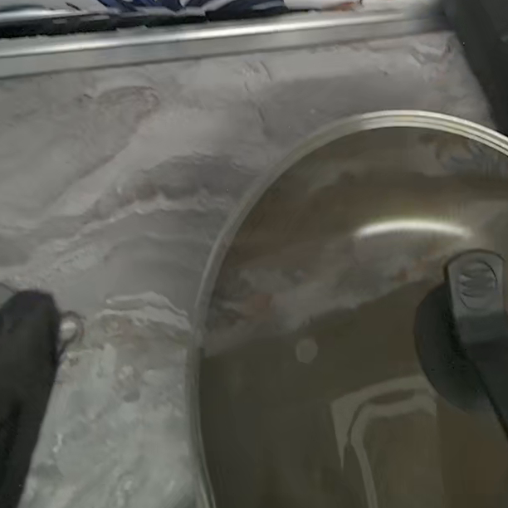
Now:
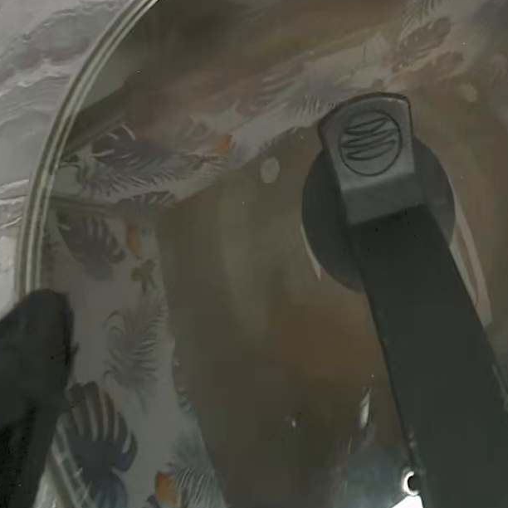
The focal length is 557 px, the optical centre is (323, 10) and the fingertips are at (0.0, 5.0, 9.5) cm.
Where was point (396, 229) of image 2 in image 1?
[496, 350]
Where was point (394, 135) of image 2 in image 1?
[493, 283]
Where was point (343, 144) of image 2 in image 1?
[460, 282]
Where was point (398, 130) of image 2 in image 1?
[495, 280]
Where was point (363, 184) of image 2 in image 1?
[471, 315]
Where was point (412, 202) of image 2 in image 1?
[503, 334]
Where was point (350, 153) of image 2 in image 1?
[464, 290]
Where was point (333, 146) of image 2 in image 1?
[453, 282]
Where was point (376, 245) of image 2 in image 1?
[487, 358]
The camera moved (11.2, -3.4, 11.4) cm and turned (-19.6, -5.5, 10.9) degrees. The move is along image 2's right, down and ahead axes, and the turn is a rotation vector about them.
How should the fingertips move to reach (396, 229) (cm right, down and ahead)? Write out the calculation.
In image 1: (496, 350)
Lens distortion: small
With the camera's turn undone = (496, 350) rotated by (19.6, 5.5, -10.9) degrees = (571, 96)
Parallax in x = 571 − 396 = 175 px
Pixels from centre = 571 − 323 = 248 px
Depth = (focal length × move right − pixels from centre × move ahead) ÷ parallax = (557 × 11.2 − 248 × 11.4) ÷ 175 = (6238.4 − 2827.2) ÷ 175 = 3411.2 ÷ 175 = 19.5 cm
Right of the camera ≈ 2.6 cm
Down from the camera ≈ 7.2 cm
Offset = (right, down, depth) − fingertips = (2.6, 7.2, 19.5) − (0.0, 5.0, 9.5) = (2.6, 2.2, 10.0) cm
Between the fingers? no
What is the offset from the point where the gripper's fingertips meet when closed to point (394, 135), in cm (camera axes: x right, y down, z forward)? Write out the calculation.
In image 1: (493, 283)
Lens distortion: small
With the camera's turn undone = (493, 283) rotated by (19.6, 5.5, -10.9) degrees = (564, 41)
Parallax in x = 564 − 394 = 170 px
Pixels from centre = 564 − 323 = 241 px
Depth = (focal length × move right − pixels from centre × move ahead) ÷ parallax = (557 × 11.2 − 241 × 11.4) ÷ 170 = (6238.4 − 2747.4) ÷ 170 = 3491 ÷ 170 = 20.5 cm
Right of the camera ≈ 2.6 cm
Down from the camera ≈ 4.3 cm
Offset = (right, down, depth) − fingertips = (2.6, 4.3, 20.5) − (0.0, 5.0, 9.5) = (2.6, -0.7, 11.0) cm
Between the fingers? no
